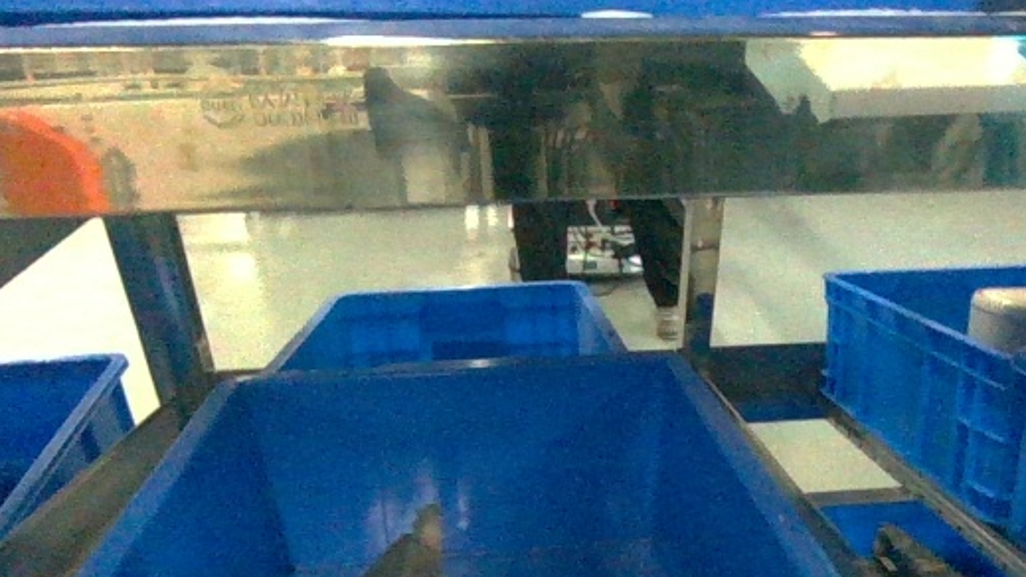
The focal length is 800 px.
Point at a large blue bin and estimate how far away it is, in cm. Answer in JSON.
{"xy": [542, 319], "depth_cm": 101.5}
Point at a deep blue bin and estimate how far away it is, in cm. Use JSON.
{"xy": [941, 396], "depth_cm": 78.7}
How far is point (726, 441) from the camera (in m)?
0.501
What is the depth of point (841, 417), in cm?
104.2
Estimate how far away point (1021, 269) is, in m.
1.056
